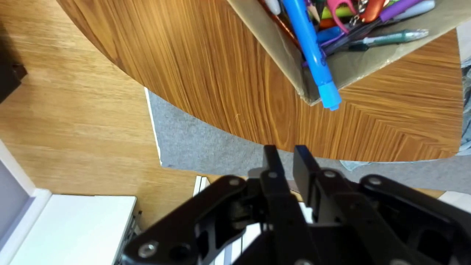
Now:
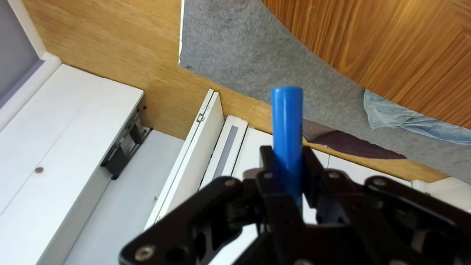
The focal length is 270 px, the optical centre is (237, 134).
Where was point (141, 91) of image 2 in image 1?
[133, 197]
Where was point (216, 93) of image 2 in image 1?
[204, 178]
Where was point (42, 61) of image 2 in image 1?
[33, 197]
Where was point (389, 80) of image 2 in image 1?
[318, 145]
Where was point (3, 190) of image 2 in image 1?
out of view
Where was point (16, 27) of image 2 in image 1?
[5, 175]
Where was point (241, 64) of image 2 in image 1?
[215, 151]
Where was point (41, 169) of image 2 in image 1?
out of view
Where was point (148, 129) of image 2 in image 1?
hidden
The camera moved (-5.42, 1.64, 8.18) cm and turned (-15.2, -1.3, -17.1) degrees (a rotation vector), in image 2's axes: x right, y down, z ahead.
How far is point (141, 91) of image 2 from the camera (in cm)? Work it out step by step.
In image 1: (133, 197)
Lens distortion: small
With the camera's turn undone = (133, 197) rotated by (15.2, 1.3, 17.1) degrees = (138, 93)
Shift in x = 138 - 141 = -3 px, too small to triangulate
Depth by eye ≈ 252.2 cm
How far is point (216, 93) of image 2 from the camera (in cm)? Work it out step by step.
In image 1: (204, 178)
Lens distortion: small
With the camera's turn undone = (204, 178) rotated by (15.2, 1.3, 17.1) degrees = (209, 96)
Shift in x = 209 - 216 = -7 px, too small to triangulate
Depth by eye ≈ 202.2 cm
